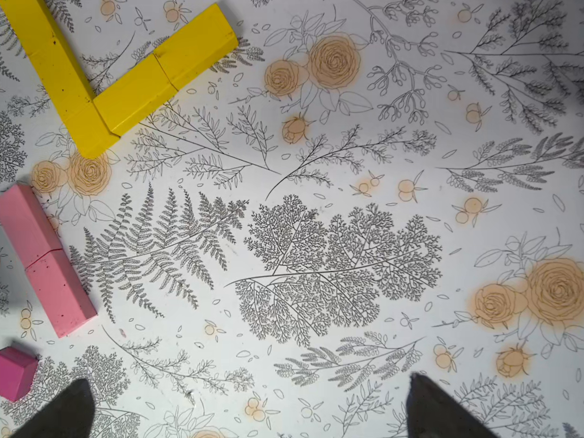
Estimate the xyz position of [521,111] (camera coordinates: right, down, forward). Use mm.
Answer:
(162, -73, 254)

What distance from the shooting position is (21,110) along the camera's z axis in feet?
0.817

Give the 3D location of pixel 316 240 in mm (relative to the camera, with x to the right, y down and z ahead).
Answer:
(17, 15, 252)

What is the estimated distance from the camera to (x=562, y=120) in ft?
0.834

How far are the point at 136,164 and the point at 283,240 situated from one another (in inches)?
5.38

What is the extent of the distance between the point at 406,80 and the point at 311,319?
0.184 metres

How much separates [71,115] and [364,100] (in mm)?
234

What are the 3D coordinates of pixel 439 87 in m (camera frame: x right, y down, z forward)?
(0.107, -0.092, 0.254)

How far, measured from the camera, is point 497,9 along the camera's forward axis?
0.254m

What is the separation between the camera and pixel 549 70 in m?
0.255

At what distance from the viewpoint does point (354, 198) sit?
0.253 m

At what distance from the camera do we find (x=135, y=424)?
9.82 inches

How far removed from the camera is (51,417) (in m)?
0.072

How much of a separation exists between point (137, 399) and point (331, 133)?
0.841 ft

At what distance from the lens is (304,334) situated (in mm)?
252

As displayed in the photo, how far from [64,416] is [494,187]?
279mm

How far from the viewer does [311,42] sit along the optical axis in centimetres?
25.3

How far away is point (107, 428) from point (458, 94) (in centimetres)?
37.2
